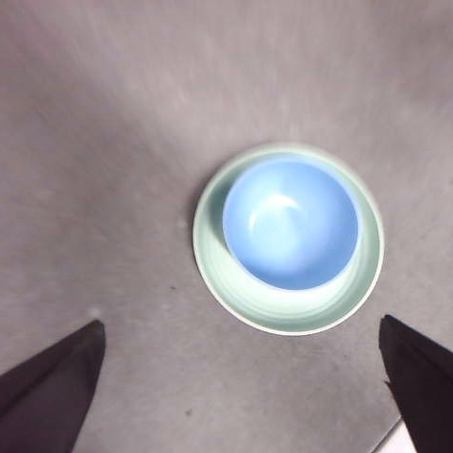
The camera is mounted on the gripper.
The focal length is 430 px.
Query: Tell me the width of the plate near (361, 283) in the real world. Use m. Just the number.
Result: 0.208
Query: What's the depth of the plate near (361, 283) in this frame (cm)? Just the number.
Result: 46.1
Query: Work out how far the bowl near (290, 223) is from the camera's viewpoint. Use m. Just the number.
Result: 0.464
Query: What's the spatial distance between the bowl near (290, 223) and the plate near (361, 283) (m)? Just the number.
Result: 0.101
